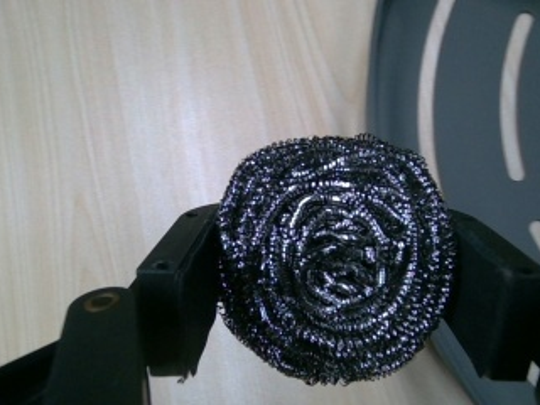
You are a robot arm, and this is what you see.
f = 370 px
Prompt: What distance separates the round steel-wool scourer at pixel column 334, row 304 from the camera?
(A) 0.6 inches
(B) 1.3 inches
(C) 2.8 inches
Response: (C) 2.8 inches

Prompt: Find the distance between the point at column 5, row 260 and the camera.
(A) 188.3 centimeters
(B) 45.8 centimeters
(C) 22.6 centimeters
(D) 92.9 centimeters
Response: (C) 22.6 centimeters

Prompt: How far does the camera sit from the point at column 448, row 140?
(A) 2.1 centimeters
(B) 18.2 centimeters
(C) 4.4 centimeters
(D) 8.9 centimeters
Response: (B) 18.2 centimeters

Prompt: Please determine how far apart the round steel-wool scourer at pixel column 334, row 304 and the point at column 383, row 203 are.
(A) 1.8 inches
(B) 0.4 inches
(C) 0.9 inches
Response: (C) 0.9 inches

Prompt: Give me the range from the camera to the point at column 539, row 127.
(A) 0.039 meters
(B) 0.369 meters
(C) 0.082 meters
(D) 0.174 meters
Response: (D) 0.174 meters

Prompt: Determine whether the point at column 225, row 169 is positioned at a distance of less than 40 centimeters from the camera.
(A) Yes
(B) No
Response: (A) Yes

